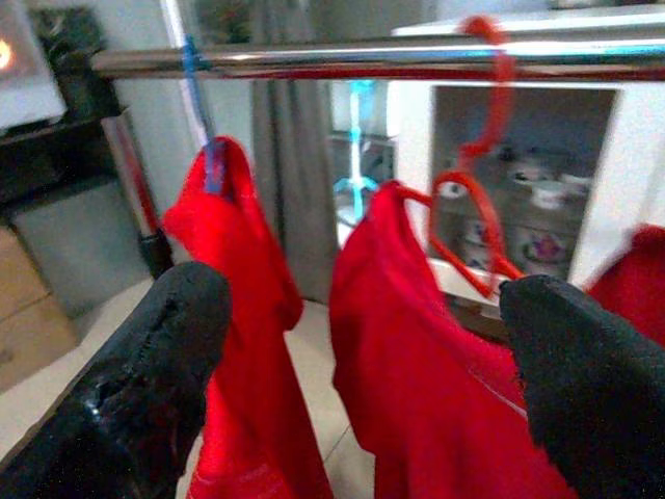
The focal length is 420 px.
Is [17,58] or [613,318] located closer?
[613,318]

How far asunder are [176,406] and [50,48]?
4.253ft

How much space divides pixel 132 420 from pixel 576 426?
0.075 m

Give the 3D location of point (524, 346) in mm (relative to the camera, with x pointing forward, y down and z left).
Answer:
(93, 23, -43)

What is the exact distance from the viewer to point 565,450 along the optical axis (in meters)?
0.077

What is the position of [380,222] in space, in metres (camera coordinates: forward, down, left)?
(0.315, -0.016, -0.038)

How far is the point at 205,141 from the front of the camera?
1.259 feet

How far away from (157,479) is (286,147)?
3.432ft

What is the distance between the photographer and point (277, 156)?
110.9cm

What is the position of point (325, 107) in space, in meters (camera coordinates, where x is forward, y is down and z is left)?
(1.052, -0.344, 0.011)

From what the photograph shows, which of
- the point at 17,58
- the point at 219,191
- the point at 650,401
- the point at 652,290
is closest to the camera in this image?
the point at 650,401

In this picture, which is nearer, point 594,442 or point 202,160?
point 594,442

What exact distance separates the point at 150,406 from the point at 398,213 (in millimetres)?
271

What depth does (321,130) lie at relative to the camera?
3.426ft

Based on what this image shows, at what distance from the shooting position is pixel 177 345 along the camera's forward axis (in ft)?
0.238

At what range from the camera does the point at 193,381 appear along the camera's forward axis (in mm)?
76

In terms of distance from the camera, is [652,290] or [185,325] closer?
[185,325]

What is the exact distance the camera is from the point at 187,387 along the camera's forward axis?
2.91 inches

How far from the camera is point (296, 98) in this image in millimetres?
1009

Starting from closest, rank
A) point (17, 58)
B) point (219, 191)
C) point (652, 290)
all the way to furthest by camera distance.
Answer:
point (652, 290)
point (219, 191)
point (17, 58)

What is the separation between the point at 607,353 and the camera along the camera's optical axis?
70mm

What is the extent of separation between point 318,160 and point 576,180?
59.0 centimetres

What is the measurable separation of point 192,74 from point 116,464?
0.273 meters
